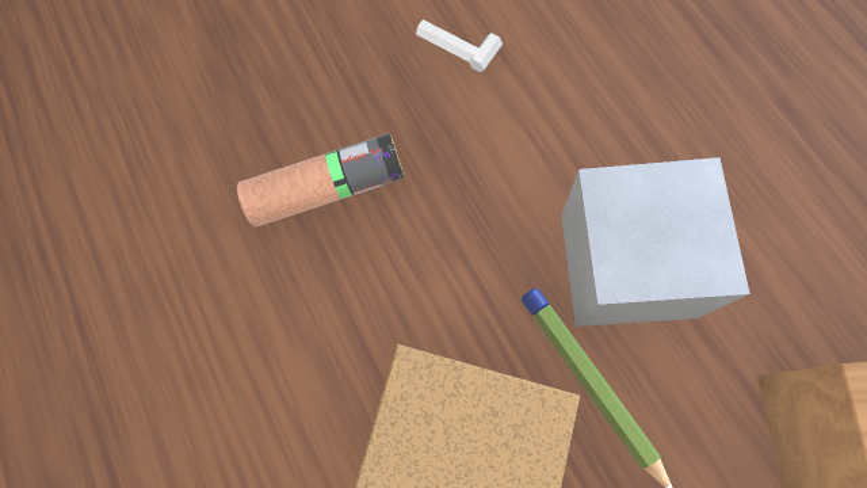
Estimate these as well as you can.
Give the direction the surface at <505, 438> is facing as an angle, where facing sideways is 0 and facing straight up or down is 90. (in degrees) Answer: 90 degrees
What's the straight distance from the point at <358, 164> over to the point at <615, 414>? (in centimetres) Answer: 14.3 cm
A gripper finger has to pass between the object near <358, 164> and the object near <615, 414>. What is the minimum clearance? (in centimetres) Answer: 7.3 cm
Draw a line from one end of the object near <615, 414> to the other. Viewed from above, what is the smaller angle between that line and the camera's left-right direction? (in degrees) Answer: 57 degrees
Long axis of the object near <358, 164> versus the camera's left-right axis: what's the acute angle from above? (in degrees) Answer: 18 degrees
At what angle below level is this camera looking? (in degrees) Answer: 73 degrees
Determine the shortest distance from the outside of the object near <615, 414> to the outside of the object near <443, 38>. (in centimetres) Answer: 10.7 cm
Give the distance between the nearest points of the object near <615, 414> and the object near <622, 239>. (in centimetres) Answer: 0.4 cm
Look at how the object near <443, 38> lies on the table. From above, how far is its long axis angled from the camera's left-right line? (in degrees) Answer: 34 degrees
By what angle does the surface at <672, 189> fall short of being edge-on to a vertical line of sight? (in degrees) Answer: 90 degrees
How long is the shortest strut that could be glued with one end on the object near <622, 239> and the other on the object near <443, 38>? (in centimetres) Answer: 7.9 cm
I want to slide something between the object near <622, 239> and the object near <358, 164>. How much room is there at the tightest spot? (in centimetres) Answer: 7.0 cm
